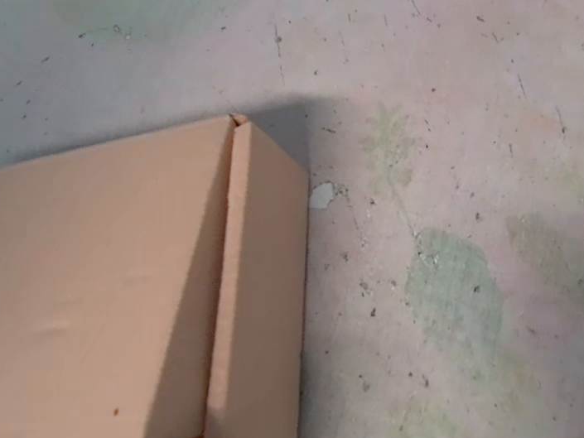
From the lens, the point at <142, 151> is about 21.0 centimetres away.
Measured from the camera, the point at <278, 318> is 19.3 centimetres away.
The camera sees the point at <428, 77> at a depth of 21.1 centimetres.
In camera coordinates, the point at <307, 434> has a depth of 19.6 centimetres.
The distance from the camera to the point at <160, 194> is 19.4 centimetres.
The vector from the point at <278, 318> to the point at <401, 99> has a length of 8.9 centimetres.
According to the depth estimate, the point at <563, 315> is 16.0 centimetres from the camera.
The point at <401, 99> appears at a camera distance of 21.5 centimetres.
